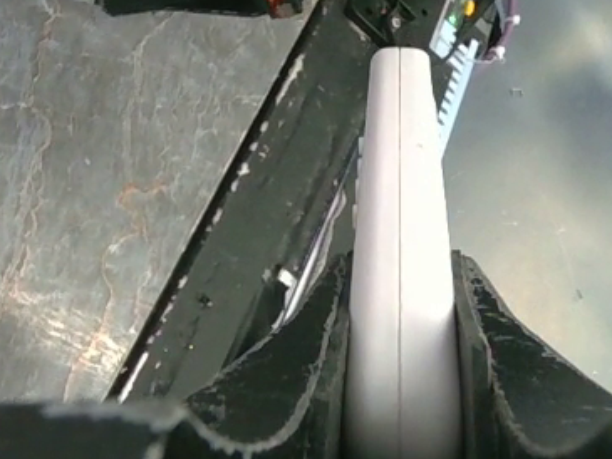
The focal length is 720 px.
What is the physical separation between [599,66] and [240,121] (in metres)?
0.427

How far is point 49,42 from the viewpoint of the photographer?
37.0cm

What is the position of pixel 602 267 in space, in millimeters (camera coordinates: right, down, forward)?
(258, 34, 602)

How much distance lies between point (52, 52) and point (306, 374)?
1.068 feet

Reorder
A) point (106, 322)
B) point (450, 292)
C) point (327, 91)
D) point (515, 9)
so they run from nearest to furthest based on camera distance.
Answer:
point (450, 292) → point (106, 322) → point (327, 91) → point (515, 9)

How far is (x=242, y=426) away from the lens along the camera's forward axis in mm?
68

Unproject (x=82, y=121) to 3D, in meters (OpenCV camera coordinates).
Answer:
(-0.108, -0.054, 0.371)

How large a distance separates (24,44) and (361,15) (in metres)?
0.222

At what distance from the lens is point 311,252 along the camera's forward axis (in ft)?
1.399

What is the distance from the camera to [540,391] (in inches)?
3.01

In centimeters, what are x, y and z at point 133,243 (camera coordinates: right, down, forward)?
(-8.3, 0.6, 37.3)

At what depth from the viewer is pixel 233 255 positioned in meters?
0.402

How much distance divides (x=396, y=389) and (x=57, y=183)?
11.47 inches

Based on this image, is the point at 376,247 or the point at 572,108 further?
the point at 572,108

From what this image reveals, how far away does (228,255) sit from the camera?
0.400 meters

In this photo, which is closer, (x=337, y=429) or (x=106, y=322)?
(x=337, y=429)

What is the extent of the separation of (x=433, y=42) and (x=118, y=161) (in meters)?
0.267

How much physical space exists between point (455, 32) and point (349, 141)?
0.160 metres

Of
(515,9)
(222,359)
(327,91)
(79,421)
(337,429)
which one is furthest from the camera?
(515,9)

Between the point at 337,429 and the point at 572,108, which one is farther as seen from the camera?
the point at 572,108

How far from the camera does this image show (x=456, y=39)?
0.552 m

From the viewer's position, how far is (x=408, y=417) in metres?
0.097

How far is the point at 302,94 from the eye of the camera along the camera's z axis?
453 millimetres
